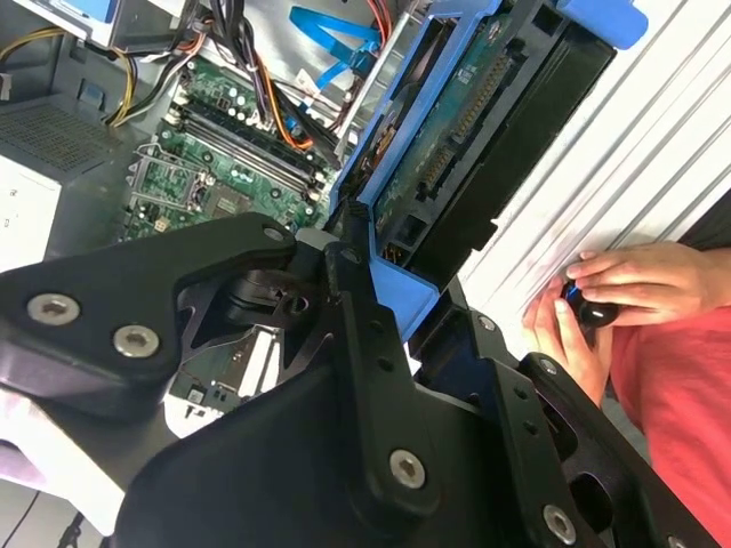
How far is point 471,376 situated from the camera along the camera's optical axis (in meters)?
0.111

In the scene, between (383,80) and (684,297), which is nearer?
(383,80)

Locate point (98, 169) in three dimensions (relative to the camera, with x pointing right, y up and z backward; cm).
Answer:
(-21.7, 8.3, -36.7)

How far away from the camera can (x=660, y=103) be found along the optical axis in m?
0.437

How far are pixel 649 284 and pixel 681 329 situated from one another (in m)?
0.267

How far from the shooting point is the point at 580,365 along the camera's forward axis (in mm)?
506

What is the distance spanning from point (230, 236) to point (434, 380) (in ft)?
0.229

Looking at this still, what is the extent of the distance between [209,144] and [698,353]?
688 mm

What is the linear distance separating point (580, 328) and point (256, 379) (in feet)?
1.190

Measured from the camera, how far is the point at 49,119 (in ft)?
1.245

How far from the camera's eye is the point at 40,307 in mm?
67

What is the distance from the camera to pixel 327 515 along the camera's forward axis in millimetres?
63

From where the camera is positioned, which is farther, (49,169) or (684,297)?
(684,297)

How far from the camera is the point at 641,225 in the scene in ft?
1.637

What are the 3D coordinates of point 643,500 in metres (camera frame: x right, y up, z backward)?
(0.056, -0.046, -0.089)

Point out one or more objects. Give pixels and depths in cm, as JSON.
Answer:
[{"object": "disk", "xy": [480, 136], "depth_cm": 11.5}]

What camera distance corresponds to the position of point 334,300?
0.339 ft

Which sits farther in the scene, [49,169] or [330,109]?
[330,109]
